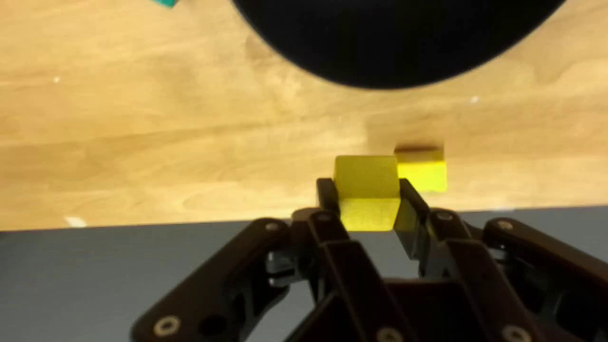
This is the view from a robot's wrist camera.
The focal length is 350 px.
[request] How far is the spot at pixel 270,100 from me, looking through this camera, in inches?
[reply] Its depth is about 11.7 inches.
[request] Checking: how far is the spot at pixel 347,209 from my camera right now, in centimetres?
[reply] That's 15.7 centimetres.
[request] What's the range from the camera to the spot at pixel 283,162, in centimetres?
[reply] Roughly 35.1 centimetres from the viewpoint.
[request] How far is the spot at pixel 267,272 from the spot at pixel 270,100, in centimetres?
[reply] Best guess: 20.5 centimetres.
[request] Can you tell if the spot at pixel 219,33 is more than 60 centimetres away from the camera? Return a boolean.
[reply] false
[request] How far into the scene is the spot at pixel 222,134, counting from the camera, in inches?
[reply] 13.0 inches.
